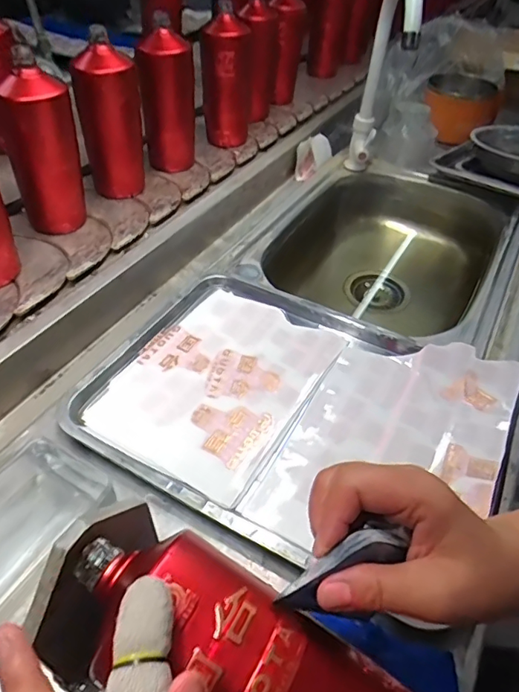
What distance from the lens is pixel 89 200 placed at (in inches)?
29.08

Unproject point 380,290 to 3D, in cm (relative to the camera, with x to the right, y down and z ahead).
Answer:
(19.3, -8.9, 79.1)

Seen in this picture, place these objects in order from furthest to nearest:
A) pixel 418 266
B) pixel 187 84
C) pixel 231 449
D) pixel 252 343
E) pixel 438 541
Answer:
1. pixel 418 266
2. pixel 187 84
3. pixel 252 343
4. pixel 231 449
5. pixel 438 541

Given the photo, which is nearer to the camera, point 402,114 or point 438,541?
point 438,541

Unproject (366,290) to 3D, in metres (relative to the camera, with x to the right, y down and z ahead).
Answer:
(0.173, -0.090, 0.799)

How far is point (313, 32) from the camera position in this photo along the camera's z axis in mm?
1156

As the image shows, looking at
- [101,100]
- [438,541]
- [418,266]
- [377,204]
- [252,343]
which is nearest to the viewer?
[438,541]

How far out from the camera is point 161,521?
0.421 meters

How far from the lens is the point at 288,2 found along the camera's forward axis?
895 millimetres

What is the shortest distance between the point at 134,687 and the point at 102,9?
185.6 cm

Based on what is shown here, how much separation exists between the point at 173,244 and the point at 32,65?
0.262m

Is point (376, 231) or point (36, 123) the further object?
point (376, 231)

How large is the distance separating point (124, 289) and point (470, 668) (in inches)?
20.01

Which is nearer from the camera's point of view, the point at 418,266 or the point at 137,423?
the point at 137,423

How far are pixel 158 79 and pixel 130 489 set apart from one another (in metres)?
0.601

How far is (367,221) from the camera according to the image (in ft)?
2.902

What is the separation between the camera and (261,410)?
498 mm

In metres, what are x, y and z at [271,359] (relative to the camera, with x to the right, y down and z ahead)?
(0.014, 0.014, 0.554)

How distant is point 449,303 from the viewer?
0.825 meters

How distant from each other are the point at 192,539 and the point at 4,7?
1.894 meters

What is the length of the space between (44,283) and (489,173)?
769mm

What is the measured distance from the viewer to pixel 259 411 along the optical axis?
49.8 centimetres

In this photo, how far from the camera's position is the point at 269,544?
1.273 ft
